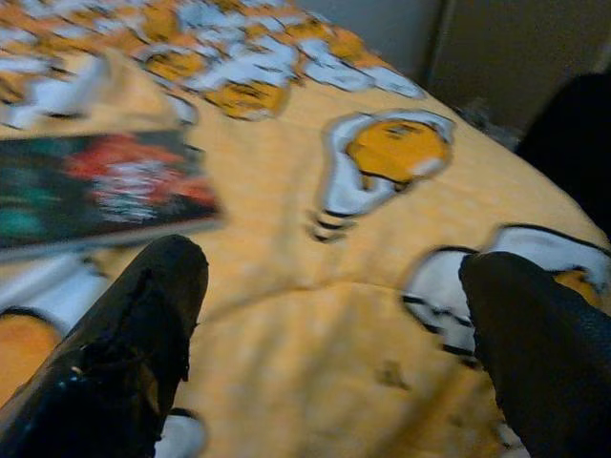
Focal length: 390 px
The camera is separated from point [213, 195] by 354 millimeters.
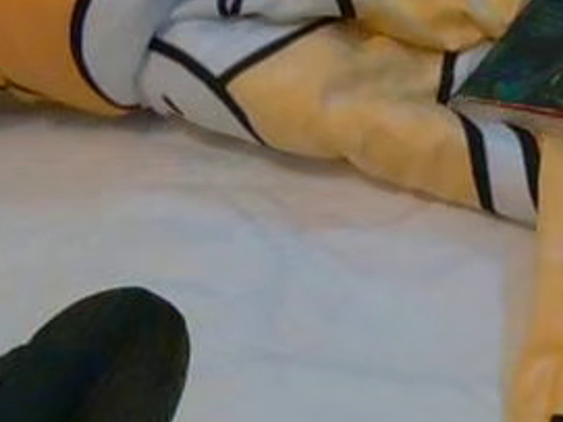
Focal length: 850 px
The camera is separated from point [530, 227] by 304 millimeters.
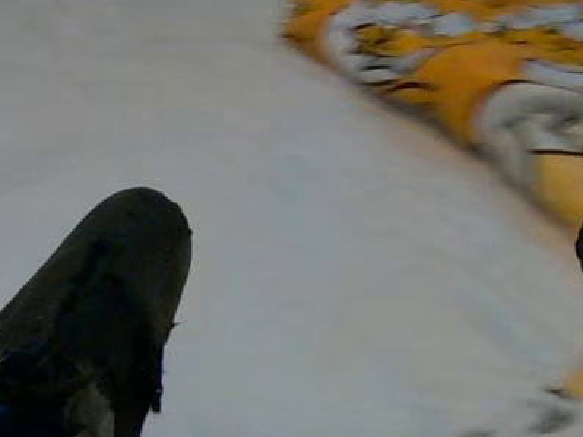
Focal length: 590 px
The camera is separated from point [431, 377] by 335 millimeters.
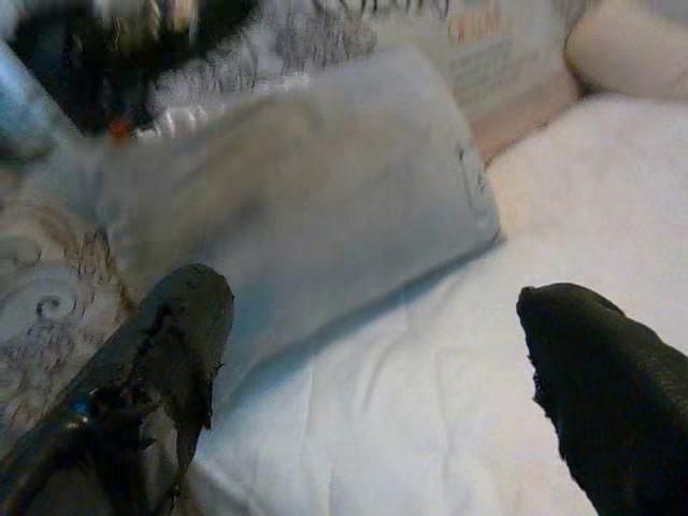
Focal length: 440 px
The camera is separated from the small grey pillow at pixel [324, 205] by 356 millimeters.
